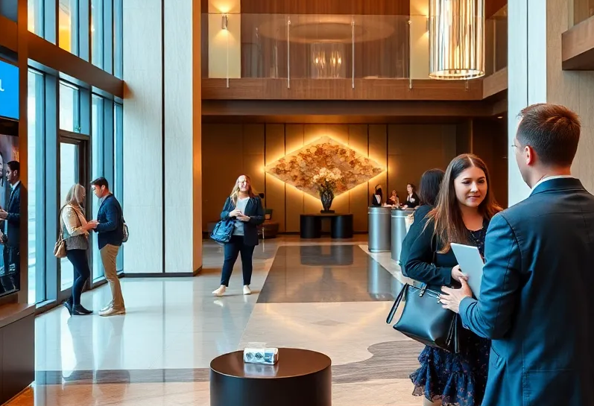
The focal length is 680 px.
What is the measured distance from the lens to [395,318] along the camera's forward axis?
7.42m

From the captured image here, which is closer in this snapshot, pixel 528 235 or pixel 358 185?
pixel 528 235

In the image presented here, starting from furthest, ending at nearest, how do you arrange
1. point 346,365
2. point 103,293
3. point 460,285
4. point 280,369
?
1. point 103,293
2. point 346,365
3. point 280,369
4. point 460,285

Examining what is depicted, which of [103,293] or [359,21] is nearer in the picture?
[103,293]

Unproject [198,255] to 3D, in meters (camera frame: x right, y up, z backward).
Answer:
(-1.75, -0.94, -12.21)

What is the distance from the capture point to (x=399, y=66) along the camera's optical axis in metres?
15.5

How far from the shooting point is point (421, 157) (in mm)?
21097

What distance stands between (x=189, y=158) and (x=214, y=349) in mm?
5647

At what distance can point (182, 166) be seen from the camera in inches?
457

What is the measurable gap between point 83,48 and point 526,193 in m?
6.97

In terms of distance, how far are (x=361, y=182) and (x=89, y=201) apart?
11792 millimetres

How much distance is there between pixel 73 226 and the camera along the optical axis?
25.7ft

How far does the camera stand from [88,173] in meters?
10.5

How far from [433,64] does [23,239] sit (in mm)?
5349

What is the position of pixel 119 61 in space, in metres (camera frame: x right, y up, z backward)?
(-3.01, 2.41, -11.59)

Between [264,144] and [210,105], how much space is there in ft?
17.6

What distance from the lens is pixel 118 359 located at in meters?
6.16

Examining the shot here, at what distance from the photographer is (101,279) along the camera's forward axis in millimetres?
10976

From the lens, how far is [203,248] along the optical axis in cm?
1727

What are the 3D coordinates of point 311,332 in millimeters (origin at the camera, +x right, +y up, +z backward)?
(151, -1347, -7083)

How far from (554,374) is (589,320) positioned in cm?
18

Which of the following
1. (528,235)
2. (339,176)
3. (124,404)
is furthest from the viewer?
(339,176)
